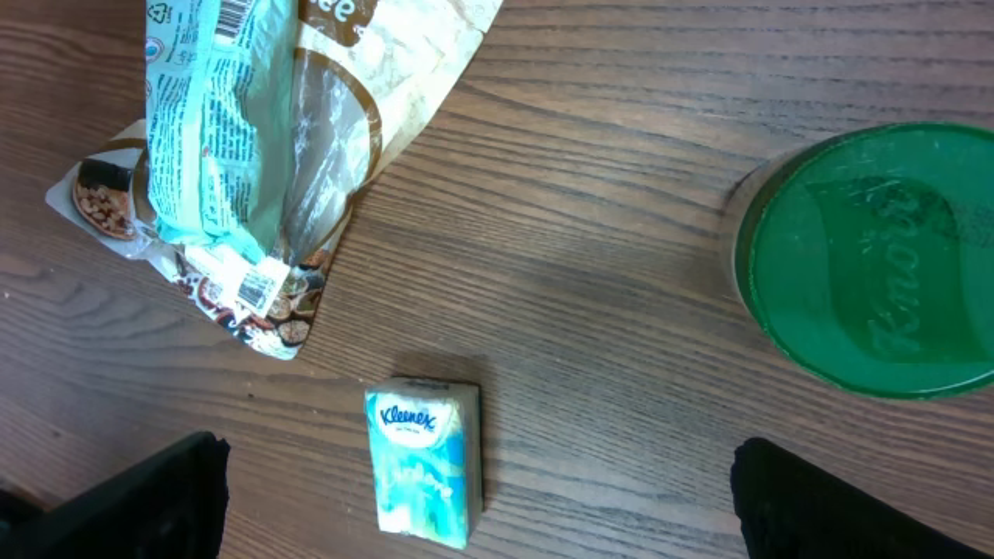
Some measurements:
In this photo, the way the Kleenex pack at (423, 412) must go, left or right, to reach the green Knorr lid is right.
Along the camera's depth axis, the Kleenex pack relative to the green Knorr lid is farther.
Along the image's vertical axis, the green Knorr lid is displaced from the Kleenex pack in this direction: up.
